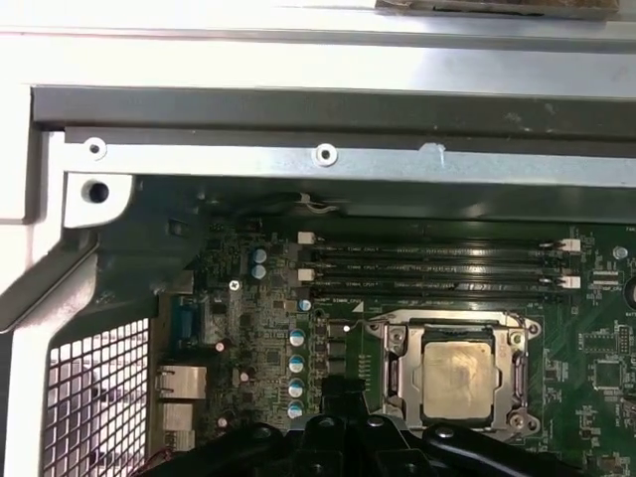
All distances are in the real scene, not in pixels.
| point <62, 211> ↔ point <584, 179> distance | 11.4 cm. |
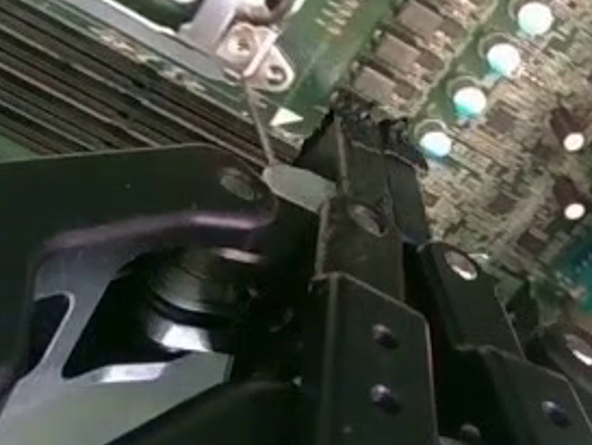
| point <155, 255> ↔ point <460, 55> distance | 13.8 cm. |
